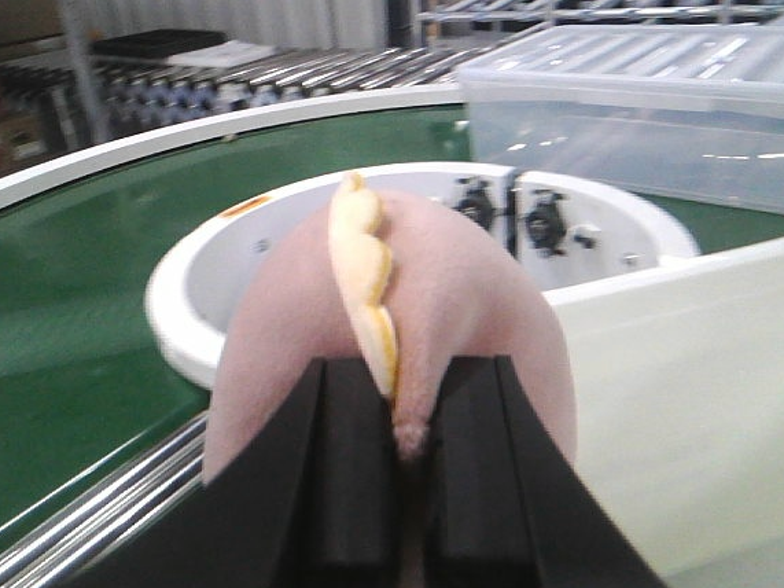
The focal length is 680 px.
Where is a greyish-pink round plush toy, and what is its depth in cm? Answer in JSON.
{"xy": [455, 297], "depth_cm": 12.2}
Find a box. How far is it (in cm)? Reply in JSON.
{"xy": [744, 117], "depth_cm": 87.1}
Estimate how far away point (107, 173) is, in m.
1.375
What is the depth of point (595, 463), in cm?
38.2
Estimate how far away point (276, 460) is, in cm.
8.7
